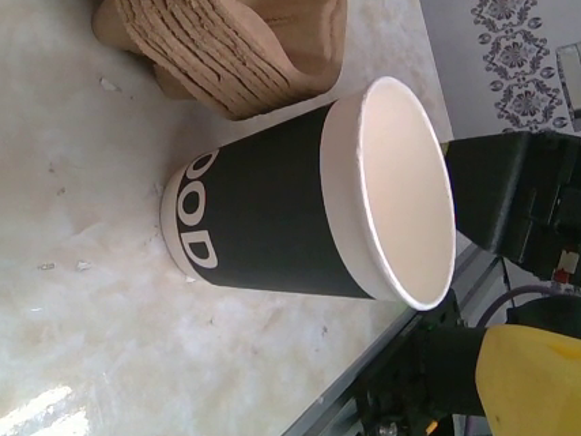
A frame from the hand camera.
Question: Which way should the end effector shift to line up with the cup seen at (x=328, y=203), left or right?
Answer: Right

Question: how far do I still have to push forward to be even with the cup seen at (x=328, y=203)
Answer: 86mm

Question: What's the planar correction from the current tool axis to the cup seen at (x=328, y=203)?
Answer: 33mm right; 23mm down

